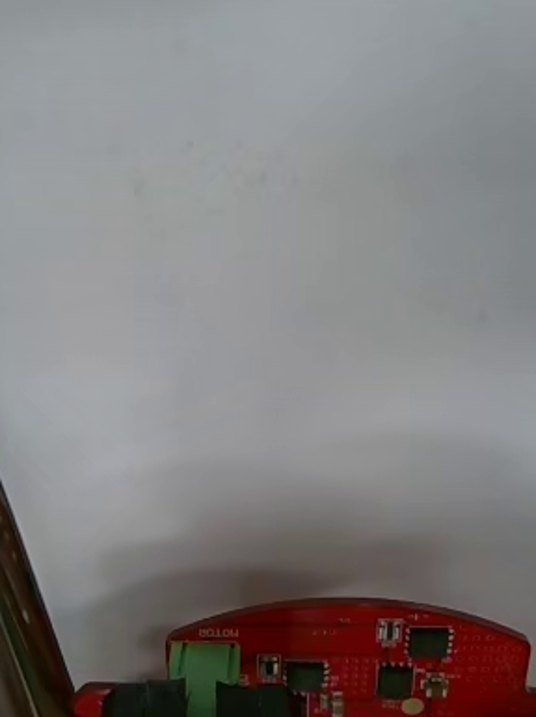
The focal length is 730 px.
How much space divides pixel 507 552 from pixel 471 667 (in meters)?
0.021

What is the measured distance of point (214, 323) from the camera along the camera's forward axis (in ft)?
0.359

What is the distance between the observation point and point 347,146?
10.3 cm

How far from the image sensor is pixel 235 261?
0.350 feet

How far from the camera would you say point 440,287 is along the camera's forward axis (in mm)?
111

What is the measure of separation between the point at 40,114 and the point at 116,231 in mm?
19

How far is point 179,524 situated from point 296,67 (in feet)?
0.238

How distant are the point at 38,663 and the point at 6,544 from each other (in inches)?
0.97

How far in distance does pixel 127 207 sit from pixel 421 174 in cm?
4.2

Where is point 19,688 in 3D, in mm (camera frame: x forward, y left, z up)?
(122, 43, -57)

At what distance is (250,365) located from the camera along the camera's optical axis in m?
0.113

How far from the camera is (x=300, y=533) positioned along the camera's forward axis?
4.87 inches

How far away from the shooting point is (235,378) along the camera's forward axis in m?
0.113

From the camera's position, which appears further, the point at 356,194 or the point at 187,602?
the point at 187,602

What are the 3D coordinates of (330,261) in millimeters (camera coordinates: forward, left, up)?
(108, -9, 14)

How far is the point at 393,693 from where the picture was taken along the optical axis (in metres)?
0.118

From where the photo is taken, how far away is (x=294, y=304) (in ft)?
0.361

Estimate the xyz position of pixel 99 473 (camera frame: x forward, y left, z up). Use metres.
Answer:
(0.116, 0.027, -0.019)

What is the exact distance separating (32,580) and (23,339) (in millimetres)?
43
